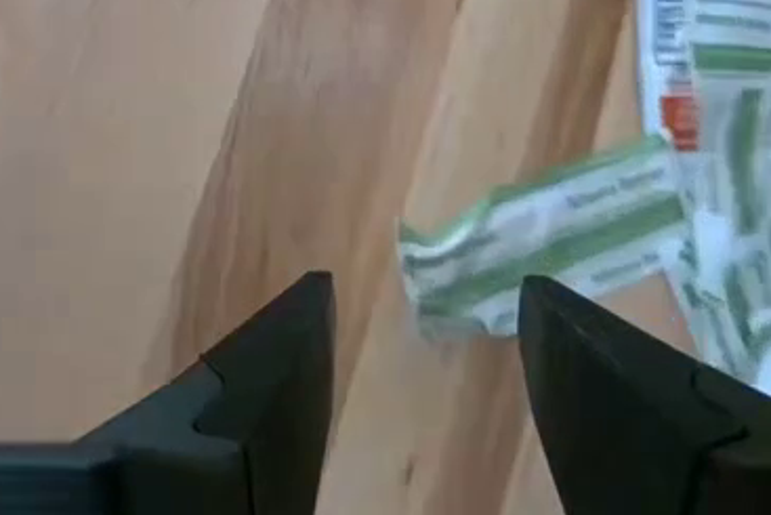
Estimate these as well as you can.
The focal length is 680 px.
**Question:** In the camera image, which side of the green-striped packet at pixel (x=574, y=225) is the hand on: right or left?
**Answer:** Left

**Question:** Is 4.5 cm forward too short, in the sense that the gripper's fingertips would stop short of the green-striped packet?
**Answer:** Yes

